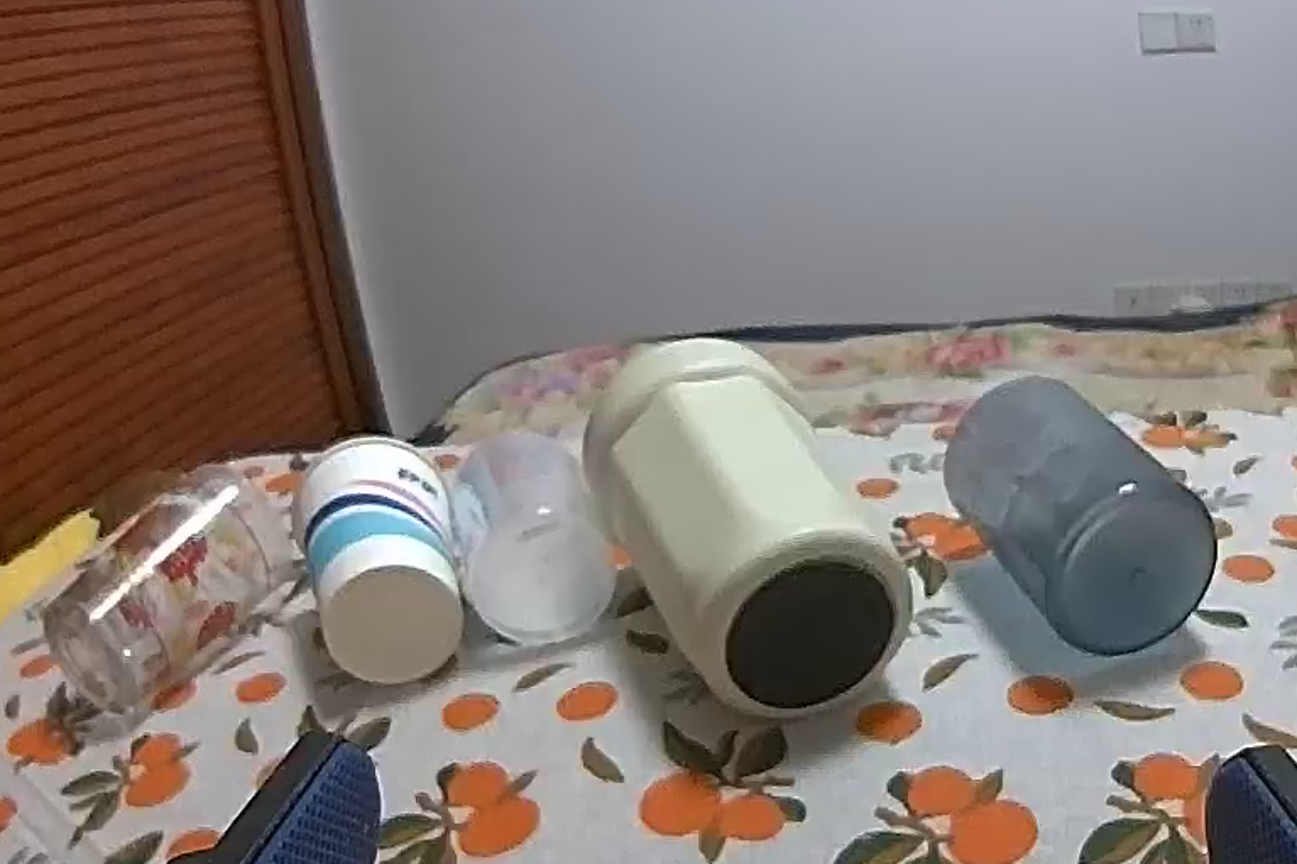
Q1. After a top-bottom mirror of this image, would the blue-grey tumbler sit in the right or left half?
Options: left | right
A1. right

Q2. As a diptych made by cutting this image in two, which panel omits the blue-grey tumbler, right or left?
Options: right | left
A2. left

